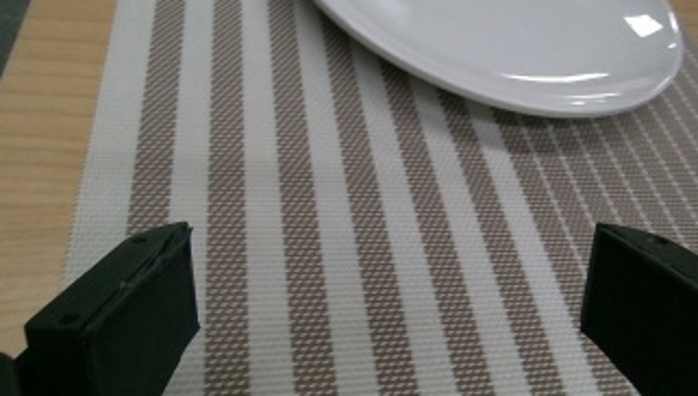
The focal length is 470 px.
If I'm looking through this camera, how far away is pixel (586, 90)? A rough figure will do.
20 cm

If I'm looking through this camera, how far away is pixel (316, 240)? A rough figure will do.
15 cm

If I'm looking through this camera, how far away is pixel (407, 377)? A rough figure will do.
13 cm

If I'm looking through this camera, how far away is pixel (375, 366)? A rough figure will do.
13 cm

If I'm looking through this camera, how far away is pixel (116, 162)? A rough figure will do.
15 cm

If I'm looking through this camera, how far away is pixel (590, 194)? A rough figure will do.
18 cm

